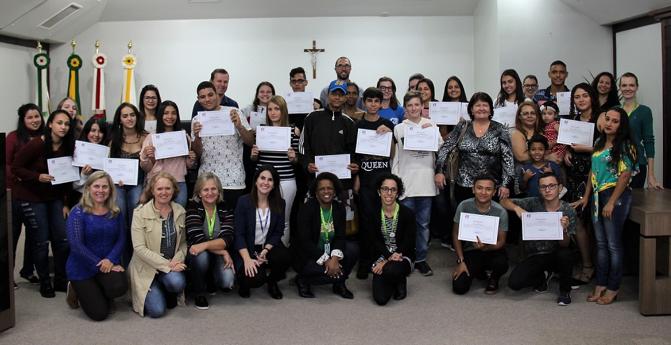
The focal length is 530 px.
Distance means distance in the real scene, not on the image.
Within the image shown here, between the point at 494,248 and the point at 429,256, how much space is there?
797 mm

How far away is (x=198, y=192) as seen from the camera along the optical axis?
405 cm

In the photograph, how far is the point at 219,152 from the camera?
443 cm

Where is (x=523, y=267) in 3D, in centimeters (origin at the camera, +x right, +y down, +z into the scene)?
(144, 73, 408)

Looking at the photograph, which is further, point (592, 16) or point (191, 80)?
point (191, 80)

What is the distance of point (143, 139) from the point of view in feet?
14.4

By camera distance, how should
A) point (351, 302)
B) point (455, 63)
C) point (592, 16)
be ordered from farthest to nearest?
point (455, 63) > point (592, 16) > point (351, 302)

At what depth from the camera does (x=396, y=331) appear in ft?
11.2

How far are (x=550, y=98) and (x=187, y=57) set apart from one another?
19.6ft

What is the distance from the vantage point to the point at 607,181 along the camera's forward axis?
3.83 metres

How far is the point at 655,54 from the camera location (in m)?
6.46

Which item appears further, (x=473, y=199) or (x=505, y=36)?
(x=505, y=36)

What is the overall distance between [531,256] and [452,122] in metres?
1.50

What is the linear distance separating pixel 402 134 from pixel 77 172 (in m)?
2.69

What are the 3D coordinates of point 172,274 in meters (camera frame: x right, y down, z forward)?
(-1.16, 0.73, 3.82)

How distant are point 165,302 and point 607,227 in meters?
3.23

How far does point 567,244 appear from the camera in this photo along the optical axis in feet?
13.4

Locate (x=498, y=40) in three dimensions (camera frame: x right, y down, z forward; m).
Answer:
(2.34, -1.89, 7.70)

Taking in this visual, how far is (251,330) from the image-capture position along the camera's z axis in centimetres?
346

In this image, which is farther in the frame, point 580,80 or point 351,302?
point 580,80

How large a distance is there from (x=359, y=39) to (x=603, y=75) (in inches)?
188

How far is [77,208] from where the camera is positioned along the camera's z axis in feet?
12.3

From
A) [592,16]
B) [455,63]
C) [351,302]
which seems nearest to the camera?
[351,302]
